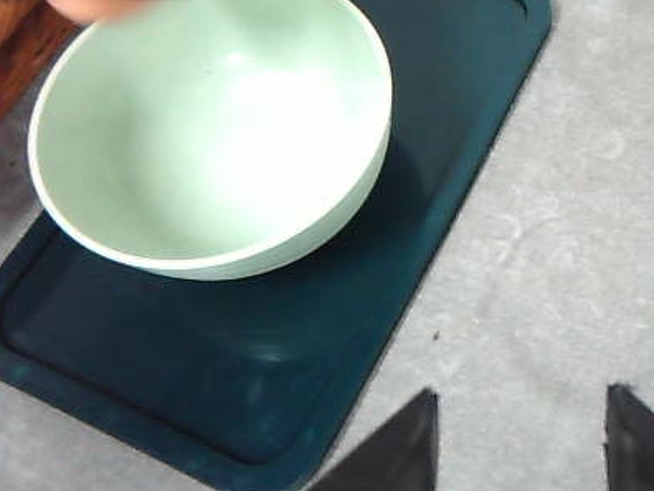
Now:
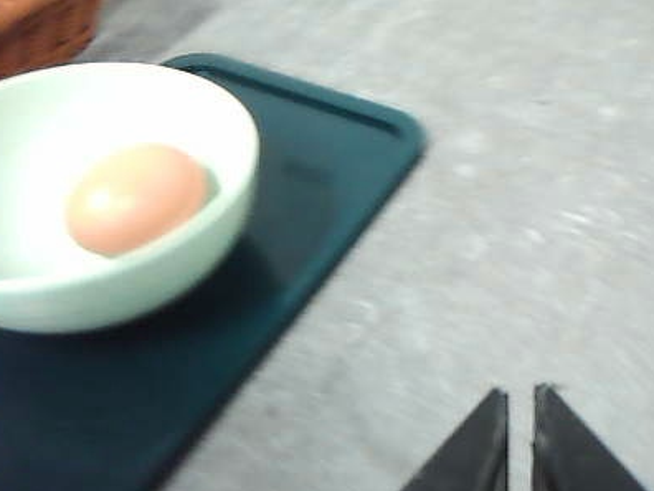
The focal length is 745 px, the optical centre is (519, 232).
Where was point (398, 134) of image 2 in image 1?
[524, 4]
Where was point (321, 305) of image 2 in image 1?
[467, 220]
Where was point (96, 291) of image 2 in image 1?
[272, 259]
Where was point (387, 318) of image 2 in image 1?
[532, 234]
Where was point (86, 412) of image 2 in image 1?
[274, 342]
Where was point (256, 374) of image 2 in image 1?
[418, 297]
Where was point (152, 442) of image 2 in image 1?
[338, 373]
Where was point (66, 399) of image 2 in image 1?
[254, 329]
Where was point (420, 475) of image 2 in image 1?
on the gripper
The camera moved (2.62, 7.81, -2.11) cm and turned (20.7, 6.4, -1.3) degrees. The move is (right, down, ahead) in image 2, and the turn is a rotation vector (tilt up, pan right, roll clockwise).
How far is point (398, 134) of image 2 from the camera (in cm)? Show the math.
Match in image 1: (524, 4)
Lens distortion: small
With the camera's turn undone = (524, 4) rotated by (-20.7, -6.4, 1.3) degrees = (443, 279)
Shift in y = 279 − 134 = 145 px
Pixels from centre = 279 − 232 = 47 px
Depth = (focal length × move down − pixels from centre × move ahead) ÷ shift = (745 × 7.81 − 47 × (-2.11)) ÷ 145 = (5818.45 − (-99.17)) ÷ 145 = 5917.62 ÷ 145 = 40.8 cm
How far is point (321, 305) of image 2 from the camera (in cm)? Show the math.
Match in image 1: (467, 220)
Lens distortion: small
With the camera's turn undone = (467, 220) rotated by (-20.7, -6.4, 1.3) degrees = (373, 500)
Shift in y = 500 − 305 = 195 px
Pixels from centre = 500 − 232 = 268 px
Depth = (focal length × move down − pixels from centre × move ahead) ÷ shift = (745 × 7.81 − 268 × (-2.11)) ÷ 195 = (5818.45 − (-565.48)) ÷ 195 = 6383.93 ÷ 195 = 32.7 cm
